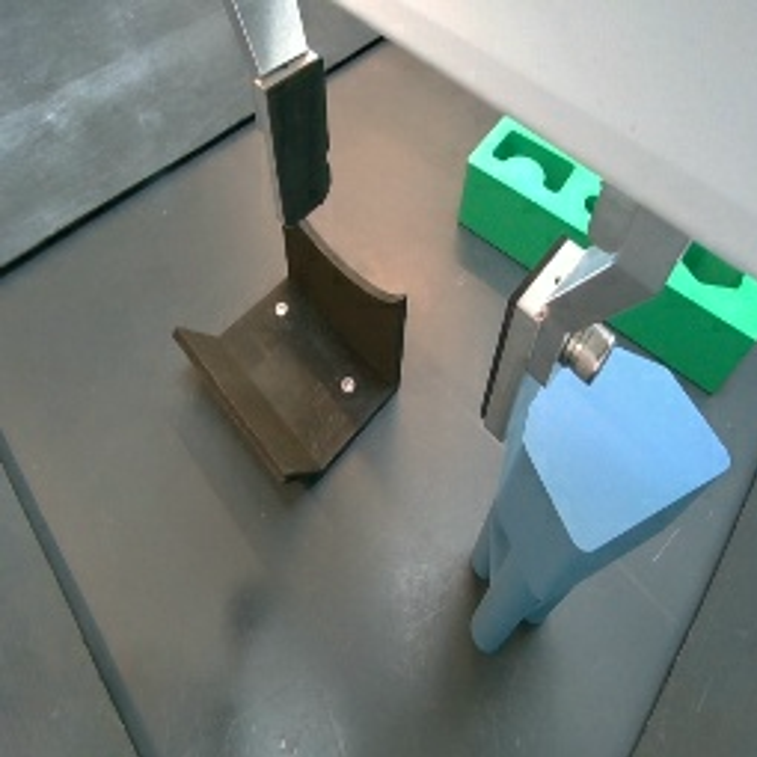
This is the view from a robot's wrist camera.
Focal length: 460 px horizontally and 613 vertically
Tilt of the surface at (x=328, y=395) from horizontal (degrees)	0
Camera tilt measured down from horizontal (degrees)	54
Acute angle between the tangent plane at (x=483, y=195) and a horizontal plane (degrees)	90
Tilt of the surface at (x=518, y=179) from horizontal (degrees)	1
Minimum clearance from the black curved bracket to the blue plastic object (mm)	95
